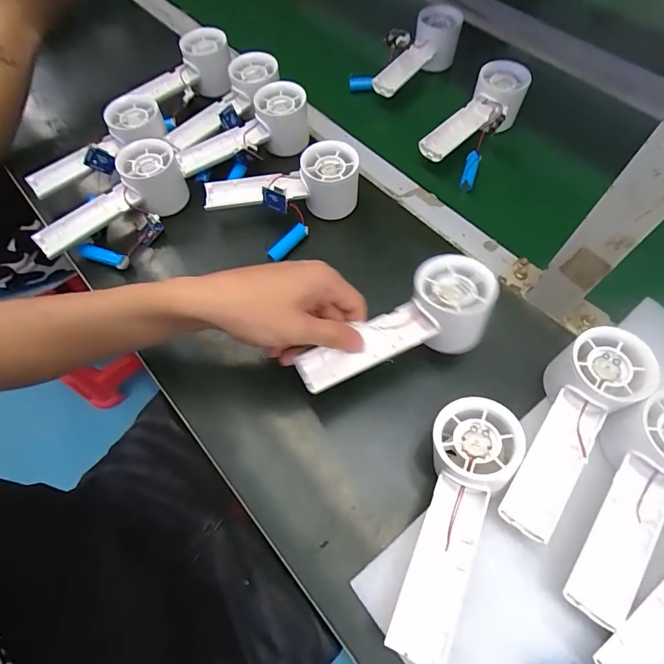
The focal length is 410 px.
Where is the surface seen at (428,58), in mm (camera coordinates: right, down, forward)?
(130, -368, 548)

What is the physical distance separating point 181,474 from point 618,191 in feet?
1.633

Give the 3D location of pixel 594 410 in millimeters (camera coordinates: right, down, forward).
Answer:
(193, 58, 299)

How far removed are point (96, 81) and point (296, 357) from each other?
645 mm

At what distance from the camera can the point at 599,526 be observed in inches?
10.55

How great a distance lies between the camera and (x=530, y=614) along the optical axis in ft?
0.885

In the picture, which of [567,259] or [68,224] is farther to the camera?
[68,224]

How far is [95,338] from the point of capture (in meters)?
0.291

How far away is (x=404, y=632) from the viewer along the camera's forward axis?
0.771 feet

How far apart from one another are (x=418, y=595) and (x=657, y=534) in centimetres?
16.2

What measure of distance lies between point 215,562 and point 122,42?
777 millimetres

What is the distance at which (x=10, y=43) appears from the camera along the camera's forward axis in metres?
0.464

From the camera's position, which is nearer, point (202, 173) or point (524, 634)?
point (524, 634)

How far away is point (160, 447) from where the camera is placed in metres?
0.510

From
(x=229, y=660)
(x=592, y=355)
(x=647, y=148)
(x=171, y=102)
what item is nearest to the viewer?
(x=647, y=148)

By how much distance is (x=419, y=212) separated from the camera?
447mm

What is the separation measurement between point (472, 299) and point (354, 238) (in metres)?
0.180

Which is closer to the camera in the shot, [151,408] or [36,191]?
[36,191]

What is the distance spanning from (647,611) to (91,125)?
34.08 inches

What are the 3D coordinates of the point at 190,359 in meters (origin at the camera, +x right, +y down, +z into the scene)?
(-0.131, 0.026, 0.377)

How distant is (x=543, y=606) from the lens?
270 millimetres

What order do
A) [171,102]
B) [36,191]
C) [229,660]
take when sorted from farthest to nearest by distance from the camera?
[171,102] > [36,191] > [229,660]

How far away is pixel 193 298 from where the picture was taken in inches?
10.48
